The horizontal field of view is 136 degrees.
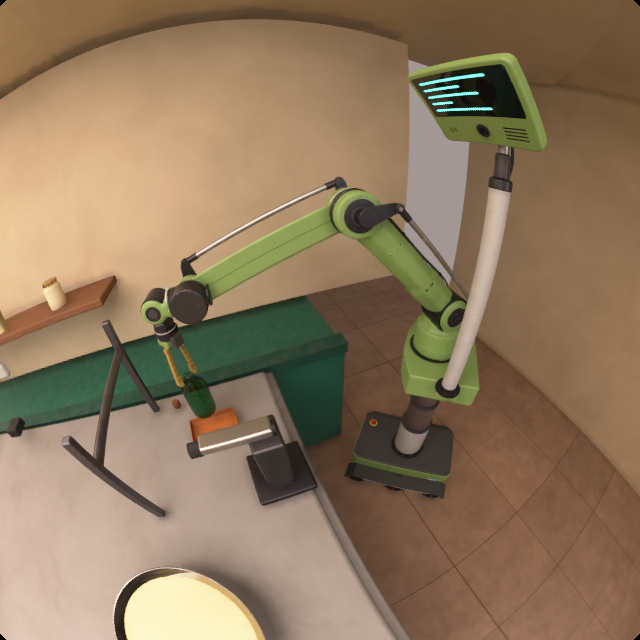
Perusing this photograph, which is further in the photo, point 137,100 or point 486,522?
point 486,522

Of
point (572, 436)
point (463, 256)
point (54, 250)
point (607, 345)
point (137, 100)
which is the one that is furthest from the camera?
point (463, 256)

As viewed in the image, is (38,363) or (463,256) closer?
(38,363)

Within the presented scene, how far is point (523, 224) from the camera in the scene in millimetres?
1703

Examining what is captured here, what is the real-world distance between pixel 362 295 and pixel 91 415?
9.794 feet

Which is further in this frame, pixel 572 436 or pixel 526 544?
pixel 572 436

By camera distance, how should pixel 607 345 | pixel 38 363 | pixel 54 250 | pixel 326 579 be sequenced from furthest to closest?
pixel 607 345 > pixel 38 363 > pixel 54 250 > pixel 326 579

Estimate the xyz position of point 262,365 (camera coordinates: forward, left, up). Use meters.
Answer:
(1.137, 0.248, -0.196)

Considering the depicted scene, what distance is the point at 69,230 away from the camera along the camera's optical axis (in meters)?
0.863

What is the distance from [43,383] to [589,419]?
13.156 ft

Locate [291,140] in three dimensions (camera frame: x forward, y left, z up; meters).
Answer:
(1.119, 0.140, 0.882)

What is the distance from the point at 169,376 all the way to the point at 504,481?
2.126m

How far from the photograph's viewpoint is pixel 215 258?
4.263ft

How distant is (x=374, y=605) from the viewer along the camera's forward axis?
0.396 metres

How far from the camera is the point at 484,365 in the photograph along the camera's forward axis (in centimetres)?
220.1

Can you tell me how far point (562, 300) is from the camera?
5.019 feet

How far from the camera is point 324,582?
0.461m

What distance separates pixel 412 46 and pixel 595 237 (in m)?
1.810

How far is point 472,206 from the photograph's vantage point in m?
2.152

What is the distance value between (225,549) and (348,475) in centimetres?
99.3

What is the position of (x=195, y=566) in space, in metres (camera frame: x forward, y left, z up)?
(0.468, 0.345, -0.684)

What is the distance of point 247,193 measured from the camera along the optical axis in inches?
46.81

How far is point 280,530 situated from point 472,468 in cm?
146.7
